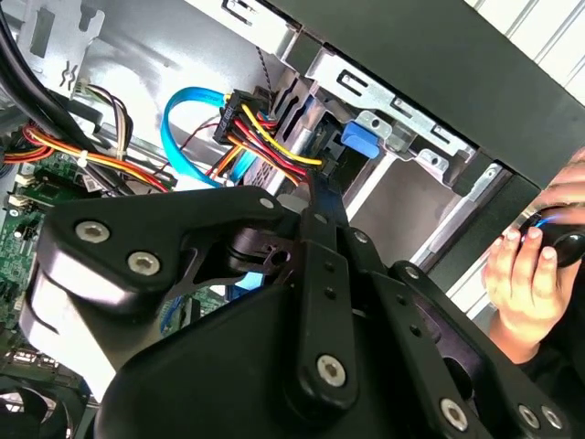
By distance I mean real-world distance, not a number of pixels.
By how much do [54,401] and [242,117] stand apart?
0.345 metres

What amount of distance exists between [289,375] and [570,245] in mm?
402

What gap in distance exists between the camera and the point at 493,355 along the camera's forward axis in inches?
3.70

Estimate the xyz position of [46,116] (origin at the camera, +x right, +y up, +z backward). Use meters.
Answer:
(-0.127, 0.052, -0.185)

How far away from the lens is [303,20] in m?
0.118

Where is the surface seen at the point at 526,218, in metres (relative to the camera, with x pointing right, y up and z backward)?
(0.251, -0.001, -0.382)

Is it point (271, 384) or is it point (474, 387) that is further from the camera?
point (474, 387)

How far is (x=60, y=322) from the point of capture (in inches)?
2.76

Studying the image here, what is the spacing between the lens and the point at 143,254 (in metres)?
0.073

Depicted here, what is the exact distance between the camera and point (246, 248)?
0.110 meters

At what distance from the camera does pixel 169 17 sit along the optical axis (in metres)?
0.258

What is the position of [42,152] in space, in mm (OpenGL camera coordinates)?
(-174, 46, -250)

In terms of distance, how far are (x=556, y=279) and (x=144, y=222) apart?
426 mm

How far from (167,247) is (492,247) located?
42.0 centimetres

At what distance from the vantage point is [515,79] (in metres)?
0.137

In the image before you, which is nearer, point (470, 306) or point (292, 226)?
point (292, 226)

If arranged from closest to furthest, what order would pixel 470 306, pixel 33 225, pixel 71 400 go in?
pixel 33 225
pixel 71 400
pixel 470 306

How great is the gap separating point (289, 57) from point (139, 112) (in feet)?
0.672

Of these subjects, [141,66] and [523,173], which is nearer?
[523,173]

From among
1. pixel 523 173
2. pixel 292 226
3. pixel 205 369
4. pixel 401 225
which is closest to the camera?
pixel 205 369

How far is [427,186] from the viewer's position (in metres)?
0.218

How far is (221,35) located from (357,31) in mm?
180

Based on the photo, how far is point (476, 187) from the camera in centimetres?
16.5
